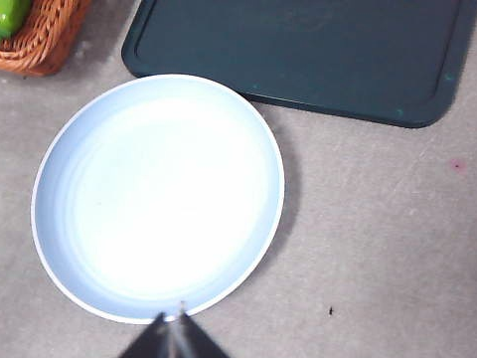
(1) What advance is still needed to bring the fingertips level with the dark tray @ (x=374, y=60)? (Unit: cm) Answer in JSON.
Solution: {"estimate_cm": 26.5}
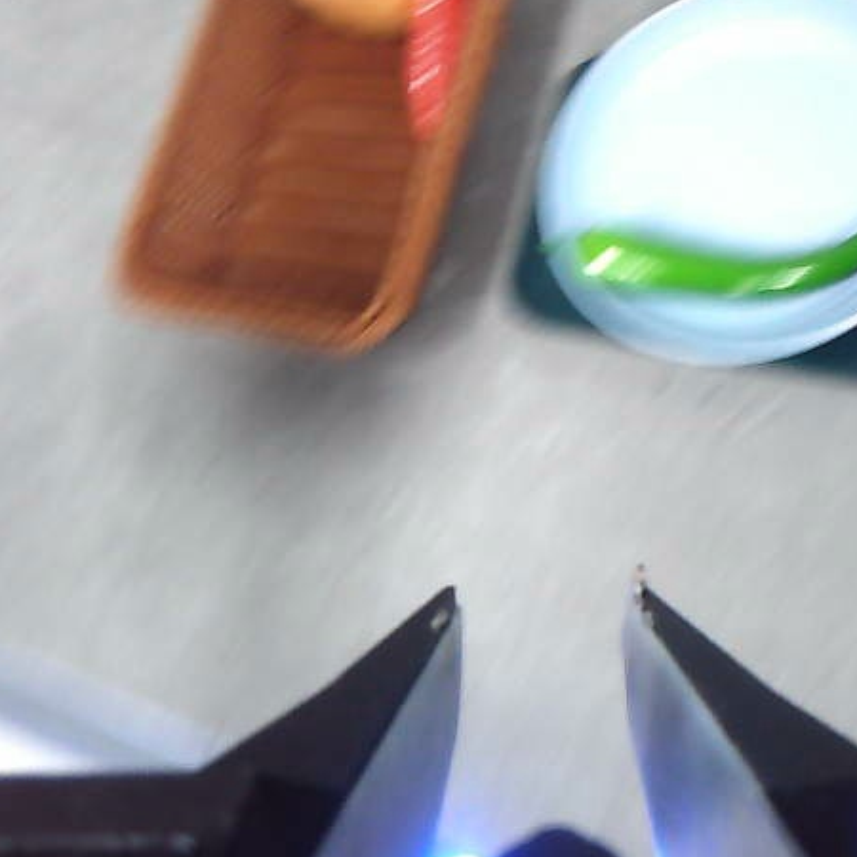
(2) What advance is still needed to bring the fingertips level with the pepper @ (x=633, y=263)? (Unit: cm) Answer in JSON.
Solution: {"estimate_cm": 30.7}
